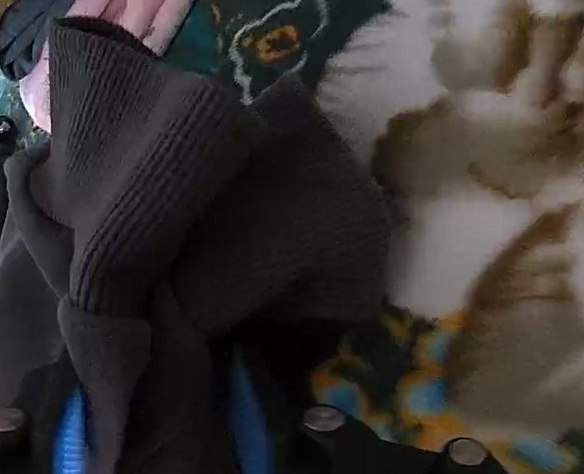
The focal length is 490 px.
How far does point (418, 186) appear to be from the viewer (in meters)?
0.127

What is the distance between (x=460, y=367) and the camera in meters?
0.109

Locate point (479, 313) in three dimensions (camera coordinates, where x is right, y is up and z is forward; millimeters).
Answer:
(45, -18, 109)

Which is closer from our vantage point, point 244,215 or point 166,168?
point 166,168

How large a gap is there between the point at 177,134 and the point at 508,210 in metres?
0.078

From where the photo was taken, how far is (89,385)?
9.1 cm

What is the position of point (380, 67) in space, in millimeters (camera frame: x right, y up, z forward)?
(29, 50, 141)

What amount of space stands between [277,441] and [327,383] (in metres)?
0.052

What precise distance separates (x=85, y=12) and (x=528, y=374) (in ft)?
0.843

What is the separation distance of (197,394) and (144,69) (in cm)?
7.3

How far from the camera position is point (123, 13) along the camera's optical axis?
230 millimetres

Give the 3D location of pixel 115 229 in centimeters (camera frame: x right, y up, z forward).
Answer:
(-3.2, 0.1, 8.6)

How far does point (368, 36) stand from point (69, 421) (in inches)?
5.36

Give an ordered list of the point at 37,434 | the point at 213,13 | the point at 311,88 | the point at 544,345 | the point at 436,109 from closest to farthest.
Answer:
the point at 37,434 < the point at 544,345 < the point at 436,109 < the point at 311,88 < the point at 213,13

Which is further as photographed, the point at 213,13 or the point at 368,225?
the point at 213,13

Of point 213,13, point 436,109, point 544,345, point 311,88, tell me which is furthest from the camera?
point 213,13

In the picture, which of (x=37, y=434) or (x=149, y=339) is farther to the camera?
(x=149, y=339)

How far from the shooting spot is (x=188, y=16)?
23.1 centimetres

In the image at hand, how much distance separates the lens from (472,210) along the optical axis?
0.115m

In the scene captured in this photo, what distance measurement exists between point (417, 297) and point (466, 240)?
1.9 centimetres

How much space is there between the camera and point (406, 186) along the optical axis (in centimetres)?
12.9

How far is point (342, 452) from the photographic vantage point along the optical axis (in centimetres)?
7.6

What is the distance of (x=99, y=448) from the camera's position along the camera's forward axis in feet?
0.305
